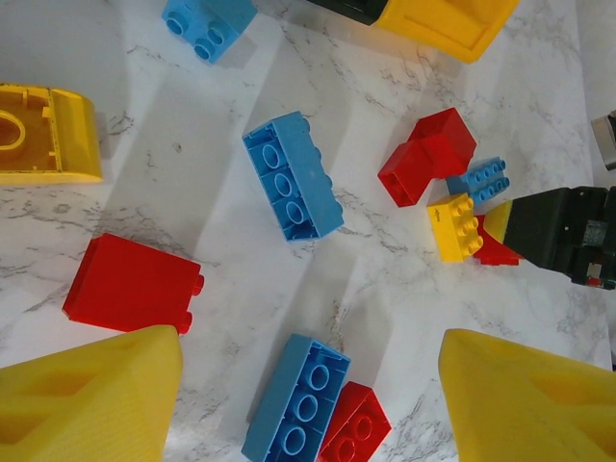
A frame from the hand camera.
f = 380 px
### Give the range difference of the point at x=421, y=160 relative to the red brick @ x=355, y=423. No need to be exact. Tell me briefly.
The point at x=421, y=160 is 7 centimeters farther back.

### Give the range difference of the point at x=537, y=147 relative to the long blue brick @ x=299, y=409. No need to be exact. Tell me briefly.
The point at x=537, y=147 is 25 centimeters farther back.

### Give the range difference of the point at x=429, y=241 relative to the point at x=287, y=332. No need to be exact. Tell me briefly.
The point at x=429, y=241 is 9 centimeters farther back.

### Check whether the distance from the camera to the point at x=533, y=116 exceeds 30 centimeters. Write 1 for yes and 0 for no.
1

